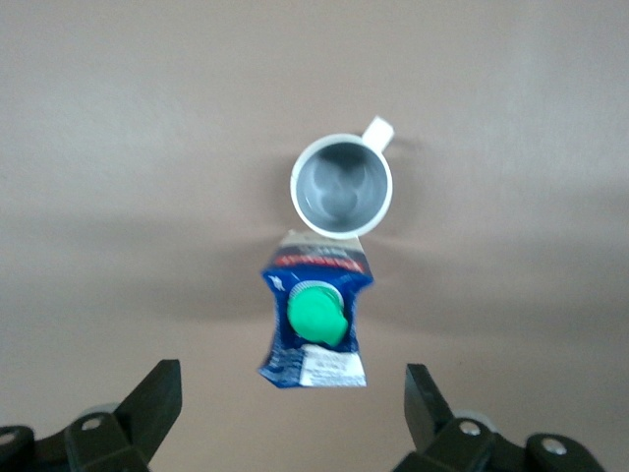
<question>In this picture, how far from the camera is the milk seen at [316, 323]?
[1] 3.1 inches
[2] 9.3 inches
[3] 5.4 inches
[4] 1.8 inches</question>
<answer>2</answer>
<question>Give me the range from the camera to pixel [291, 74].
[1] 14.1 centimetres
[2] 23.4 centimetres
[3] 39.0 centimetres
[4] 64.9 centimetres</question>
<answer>3</answer>
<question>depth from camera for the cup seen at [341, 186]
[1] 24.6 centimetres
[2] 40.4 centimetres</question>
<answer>2</answer>
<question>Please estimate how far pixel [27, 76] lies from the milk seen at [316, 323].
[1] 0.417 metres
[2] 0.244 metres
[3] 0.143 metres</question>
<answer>1</answer>
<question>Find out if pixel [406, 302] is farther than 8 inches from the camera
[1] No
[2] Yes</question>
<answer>2</answer>
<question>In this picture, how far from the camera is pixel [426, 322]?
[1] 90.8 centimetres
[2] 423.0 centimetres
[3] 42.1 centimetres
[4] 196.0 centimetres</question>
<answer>3</answer>
